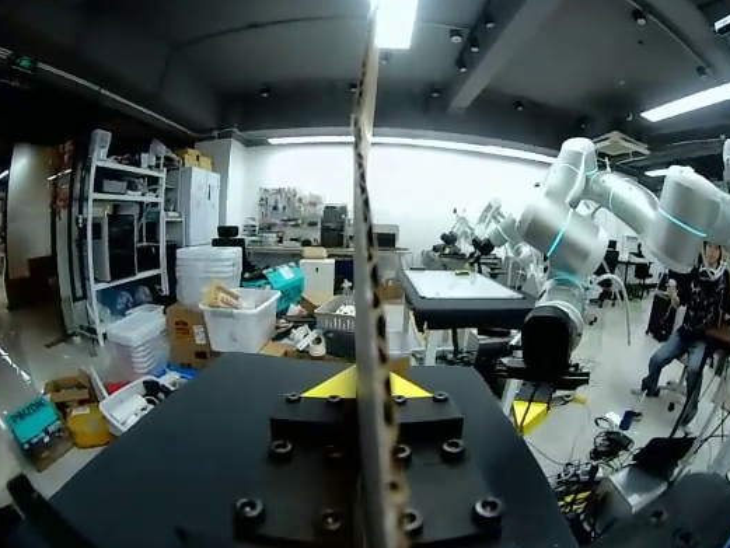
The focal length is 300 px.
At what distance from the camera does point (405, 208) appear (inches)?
Around 193.6 in
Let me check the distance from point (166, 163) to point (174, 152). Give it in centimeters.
Around 28.2 cm
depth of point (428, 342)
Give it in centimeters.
Around 136.6 cm
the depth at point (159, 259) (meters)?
Around 3.012 m
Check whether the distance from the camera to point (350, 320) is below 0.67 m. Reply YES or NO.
NO
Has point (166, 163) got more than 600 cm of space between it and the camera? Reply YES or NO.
NO
